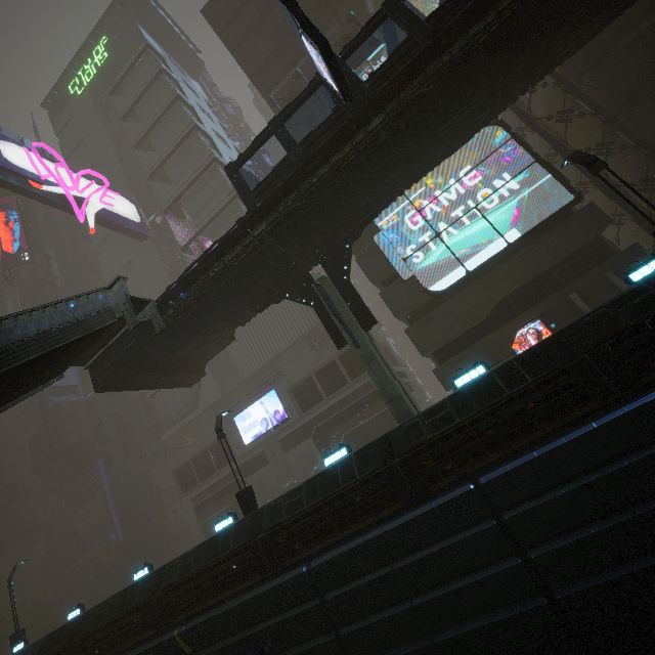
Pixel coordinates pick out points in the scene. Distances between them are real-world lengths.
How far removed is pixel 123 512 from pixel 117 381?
91.4 ft

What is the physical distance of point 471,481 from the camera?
9023mm

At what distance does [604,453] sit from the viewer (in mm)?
7730

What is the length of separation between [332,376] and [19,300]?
168 ft

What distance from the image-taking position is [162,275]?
3725cm

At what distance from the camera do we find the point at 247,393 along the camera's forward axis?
33812 millimetres

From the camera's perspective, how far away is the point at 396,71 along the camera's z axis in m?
11.9

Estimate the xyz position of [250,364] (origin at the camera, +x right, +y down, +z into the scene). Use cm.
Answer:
(-726, 351, 3078)

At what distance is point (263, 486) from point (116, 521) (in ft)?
63.8

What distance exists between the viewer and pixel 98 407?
39.1 m

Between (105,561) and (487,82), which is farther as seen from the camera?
(105,561)

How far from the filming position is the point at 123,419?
39969 millimetres

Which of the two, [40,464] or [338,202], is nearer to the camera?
[338,202]

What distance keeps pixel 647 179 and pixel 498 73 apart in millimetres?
11094

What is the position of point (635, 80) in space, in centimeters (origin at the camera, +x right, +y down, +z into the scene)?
(1624, -1305, 1730)

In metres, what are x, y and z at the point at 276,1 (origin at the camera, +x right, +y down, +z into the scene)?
(-4.59, -29.52, 29.66)

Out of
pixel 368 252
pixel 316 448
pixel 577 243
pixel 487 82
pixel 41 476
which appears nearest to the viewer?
pixel 487 82

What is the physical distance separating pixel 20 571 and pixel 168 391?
31563 mm

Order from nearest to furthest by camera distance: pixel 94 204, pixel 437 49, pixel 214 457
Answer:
pixel 437 49 → pixel 214 457 → pixel 94 204

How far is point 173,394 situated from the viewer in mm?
35156

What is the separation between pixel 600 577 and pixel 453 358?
1247 cm

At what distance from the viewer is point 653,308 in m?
8.19
